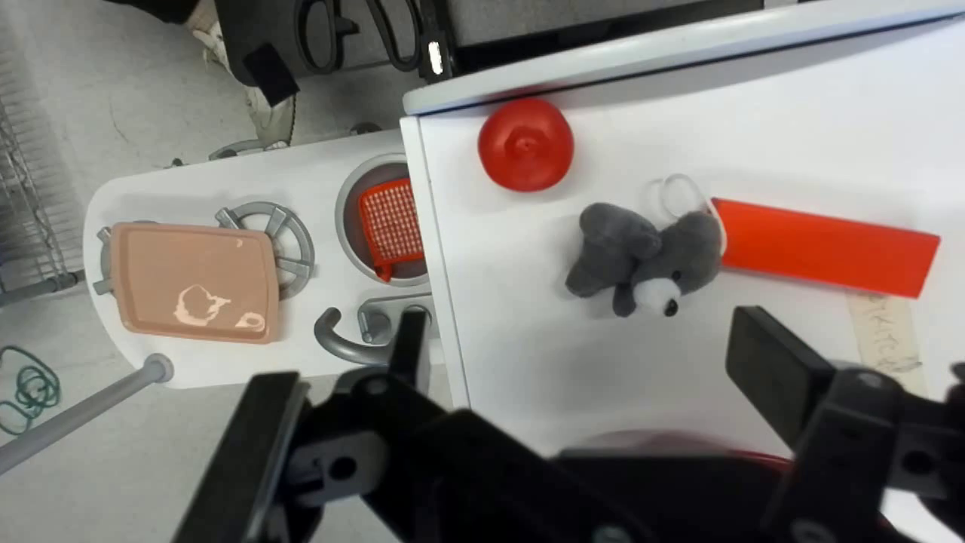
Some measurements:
How much jaw opening does the red pepper near (525, 145) require? It's about 3.9cm across.
What distance is there between the red pepper near (525, 145) and the grey bear near (681, 249)? Close to 7.7cm.
How far does the orange-red block near (829, 245) lie from the point of view of this shot? Estimated at 24.0cm.
